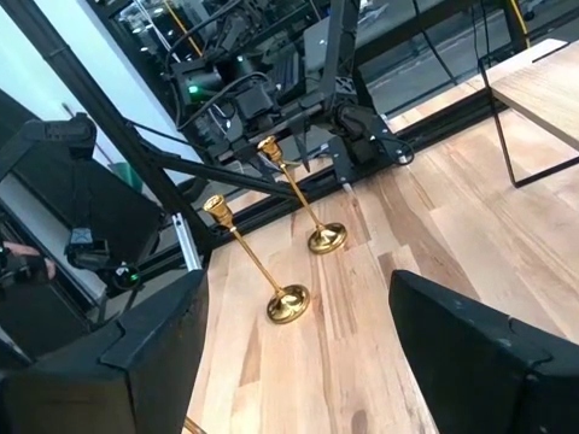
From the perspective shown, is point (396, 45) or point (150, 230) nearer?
point (396, 45)

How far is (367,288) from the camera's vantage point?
0.507 metres

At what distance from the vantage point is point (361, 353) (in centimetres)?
43.5

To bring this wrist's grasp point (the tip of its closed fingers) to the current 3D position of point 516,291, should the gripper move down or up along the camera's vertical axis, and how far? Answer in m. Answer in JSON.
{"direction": "down", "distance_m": 0.056}

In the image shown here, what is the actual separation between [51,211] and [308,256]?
2.478m

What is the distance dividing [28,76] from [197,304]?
3569mm

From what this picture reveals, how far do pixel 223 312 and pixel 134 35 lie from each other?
351.7 cm

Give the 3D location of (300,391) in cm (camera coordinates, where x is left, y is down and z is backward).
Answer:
(-1.2, 19.5, -43.6)

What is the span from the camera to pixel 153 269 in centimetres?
84.8

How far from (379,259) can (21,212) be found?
2892mm

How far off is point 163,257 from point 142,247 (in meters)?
2.556

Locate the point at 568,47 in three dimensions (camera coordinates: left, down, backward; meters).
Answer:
(-0.294, -0.179, -0.423)

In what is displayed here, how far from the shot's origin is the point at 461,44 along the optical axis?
324.6 centimetres

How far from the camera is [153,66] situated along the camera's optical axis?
11.491 feet

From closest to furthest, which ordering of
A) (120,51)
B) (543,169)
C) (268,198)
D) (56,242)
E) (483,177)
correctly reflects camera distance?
(543,169), (483,177), (268,198), (56,242), (120,51)

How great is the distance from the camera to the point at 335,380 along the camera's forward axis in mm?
425

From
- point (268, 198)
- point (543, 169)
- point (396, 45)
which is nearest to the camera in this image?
point (543, 169)

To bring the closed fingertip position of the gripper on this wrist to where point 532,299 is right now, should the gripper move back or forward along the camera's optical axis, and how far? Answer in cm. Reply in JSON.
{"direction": "forward", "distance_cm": 27.8}

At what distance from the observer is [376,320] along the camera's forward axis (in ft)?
1.515

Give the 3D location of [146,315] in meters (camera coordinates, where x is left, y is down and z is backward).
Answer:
(0.028, 0.019, -0.074)

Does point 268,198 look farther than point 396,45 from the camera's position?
No

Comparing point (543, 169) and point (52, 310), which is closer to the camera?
point (543, 169)

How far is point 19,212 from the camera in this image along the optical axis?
2618mm

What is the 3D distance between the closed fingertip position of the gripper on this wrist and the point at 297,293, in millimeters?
454

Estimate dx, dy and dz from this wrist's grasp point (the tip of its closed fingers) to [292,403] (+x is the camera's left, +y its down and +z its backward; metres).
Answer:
(0.002, 0.187, -0.319)

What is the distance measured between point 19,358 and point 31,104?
1.889 metres

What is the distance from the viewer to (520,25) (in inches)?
84.00
